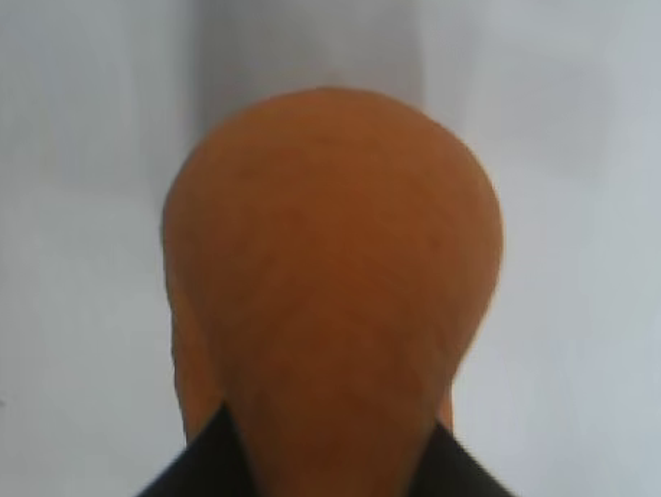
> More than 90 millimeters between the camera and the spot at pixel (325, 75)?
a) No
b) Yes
b
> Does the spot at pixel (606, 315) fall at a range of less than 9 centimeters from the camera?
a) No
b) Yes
a
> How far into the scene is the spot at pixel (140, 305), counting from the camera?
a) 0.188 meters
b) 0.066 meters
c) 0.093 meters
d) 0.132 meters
a
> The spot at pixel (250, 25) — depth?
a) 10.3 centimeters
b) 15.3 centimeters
b
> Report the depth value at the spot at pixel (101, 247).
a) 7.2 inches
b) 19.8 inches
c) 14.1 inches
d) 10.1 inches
a
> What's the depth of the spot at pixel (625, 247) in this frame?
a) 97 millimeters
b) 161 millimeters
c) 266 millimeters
b
